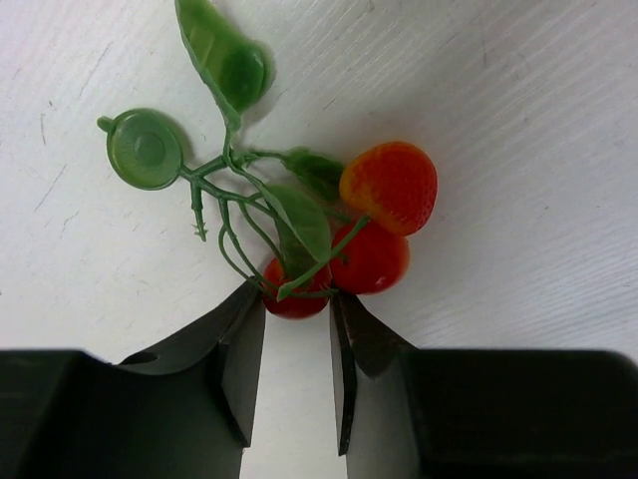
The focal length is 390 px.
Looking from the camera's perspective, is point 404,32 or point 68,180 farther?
point 68,180

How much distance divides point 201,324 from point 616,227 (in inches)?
4.86

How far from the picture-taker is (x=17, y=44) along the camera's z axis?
0.10 m

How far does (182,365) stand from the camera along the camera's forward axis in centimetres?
6.7

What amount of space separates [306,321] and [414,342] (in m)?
0.05

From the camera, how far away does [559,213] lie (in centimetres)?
11.6

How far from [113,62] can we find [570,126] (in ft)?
0.39

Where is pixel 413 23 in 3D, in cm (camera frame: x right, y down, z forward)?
(2.3, -5.0, 8.8)

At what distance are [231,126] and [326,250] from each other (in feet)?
0.14

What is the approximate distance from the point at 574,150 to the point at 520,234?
0.097 feet

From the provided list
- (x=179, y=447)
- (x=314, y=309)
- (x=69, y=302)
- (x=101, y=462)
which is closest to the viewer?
(x=101, y=462)

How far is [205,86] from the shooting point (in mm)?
103

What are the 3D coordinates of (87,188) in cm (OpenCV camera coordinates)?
(-7.5, -1.8, 12.9)

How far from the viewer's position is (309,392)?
0.653ft

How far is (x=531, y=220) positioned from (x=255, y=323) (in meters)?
0.09

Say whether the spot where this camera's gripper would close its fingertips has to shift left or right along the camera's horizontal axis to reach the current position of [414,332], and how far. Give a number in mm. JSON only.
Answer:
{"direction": "right", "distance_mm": 47}

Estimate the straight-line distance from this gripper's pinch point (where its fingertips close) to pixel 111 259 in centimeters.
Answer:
7.3

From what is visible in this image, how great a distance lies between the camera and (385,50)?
0.09 metres

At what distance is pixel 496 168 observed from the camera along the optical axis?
10.9 centimetres

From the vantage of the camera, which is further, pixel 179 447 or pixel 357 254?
pixel 357 254

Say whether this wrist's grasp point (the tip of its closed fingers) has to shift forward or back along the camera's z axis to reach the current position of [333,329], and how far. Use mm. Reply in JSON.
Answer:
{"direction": "back", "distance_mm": 26}

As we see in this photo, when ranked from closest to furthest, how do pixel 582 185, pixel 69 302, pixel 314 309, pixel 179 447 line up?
pixel 179 447
pixel 582 185
pixel 314 309
pixel 69 302

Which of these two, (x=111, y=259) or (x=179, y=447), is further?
(x=111, y=259)

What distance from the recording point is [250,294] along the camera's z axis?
123 mm

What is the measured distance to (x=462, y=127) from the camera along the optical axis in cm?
10.2

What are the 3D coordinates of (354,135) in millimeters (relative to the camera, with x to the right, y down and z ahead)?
(12, -30, 107)

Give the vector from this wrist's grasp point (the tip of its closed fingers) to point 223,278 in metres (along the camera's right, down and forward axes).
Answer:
(-0.028, -0.003, 0.002)
